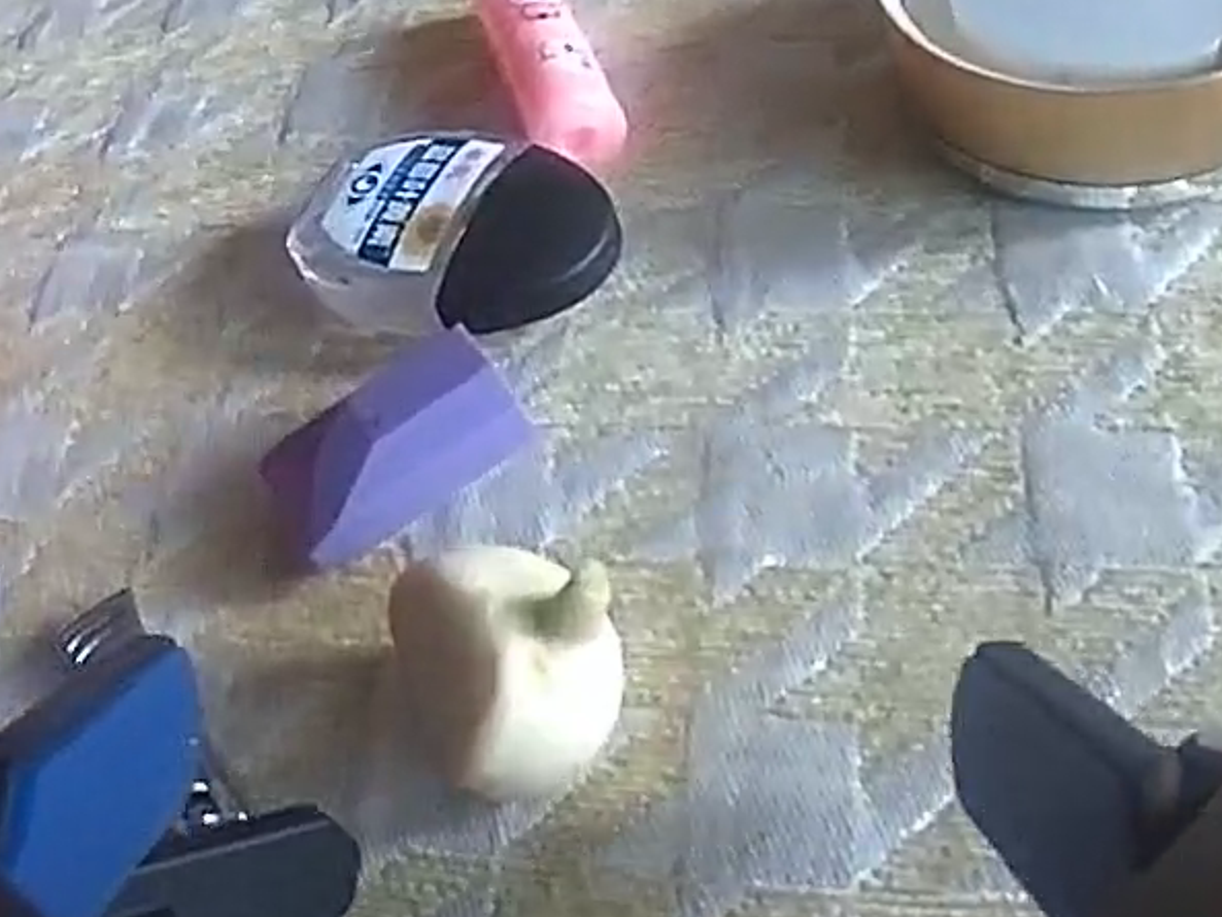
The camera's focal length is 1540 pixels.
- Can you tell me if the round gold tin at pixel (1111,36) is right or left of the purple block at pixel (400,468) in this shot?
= right
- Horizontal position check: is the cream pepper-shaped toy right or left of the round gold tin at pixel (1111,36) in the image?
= left
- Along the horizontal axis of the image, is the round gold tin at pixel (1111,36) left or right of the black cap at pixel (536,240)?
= right
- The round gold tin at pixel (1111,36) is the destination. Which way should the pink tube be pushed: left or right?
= right
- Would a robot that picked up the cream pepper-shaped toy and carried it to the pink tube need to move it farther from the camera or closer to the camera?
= farther
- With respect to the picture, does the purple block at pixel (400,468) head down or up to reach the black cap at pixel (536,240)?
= up
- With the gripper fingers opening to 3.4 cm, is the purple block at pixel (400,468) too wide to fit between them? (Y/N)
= N
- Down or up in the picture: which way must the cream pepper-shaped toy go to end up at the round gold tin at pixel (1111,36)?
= up
